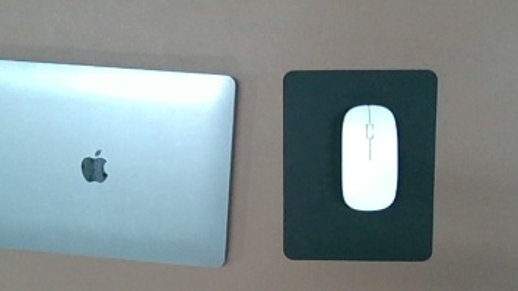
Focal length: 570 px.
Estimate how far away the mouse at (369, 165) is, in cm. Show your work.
Physical size ≈ 11.1 cm
Edge pixels: (369, 104), (369, 211)
Size in pixels = 211 − 104 = 107 px
Depth = focal length × physical size ÷ size in pixels = 570 × 11.1 ÷ 107 = 59.1 cm
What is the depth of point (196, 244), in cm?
63.3
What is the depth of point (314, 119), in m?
0.615
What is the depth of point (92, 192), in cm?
63.1
